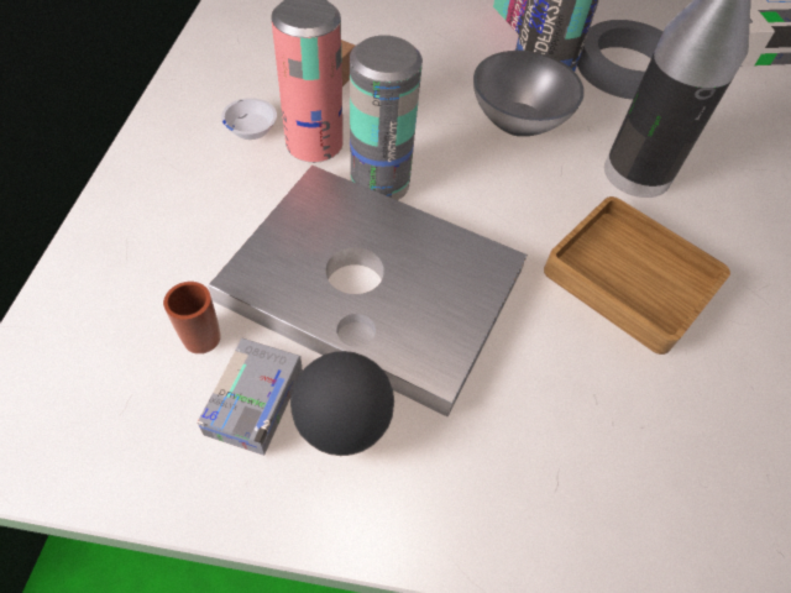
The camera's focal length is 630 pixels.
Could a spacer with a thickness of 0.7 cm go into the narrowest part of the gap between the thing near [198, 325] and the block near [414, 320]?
yes
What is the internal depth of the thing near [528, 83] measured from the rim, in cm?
4.0
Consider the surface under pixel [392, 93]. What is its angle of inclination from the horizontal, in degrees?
90
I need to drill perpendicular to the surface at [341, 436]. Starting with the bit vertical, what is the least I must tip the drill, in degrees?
63
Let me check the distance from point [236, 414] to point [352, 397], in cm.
8.6
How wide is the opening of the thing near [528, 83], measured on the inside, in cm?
9.8
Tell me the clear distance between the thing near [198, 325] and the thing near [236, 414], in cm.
2.1
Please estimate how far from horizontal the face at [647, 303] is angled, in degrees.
0
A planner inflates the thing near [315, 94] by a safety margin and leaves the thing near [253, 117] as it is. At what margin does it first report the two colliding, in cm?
1.3
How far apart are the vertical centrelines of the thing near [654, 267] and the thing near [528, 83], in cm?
20.5
